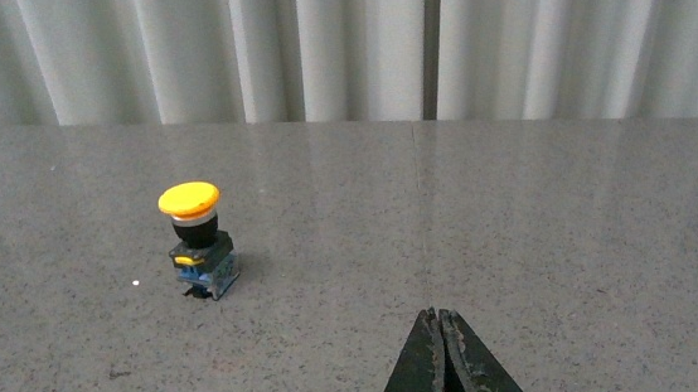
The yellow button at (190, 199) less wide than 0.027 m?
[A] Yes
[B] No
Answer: [B] No
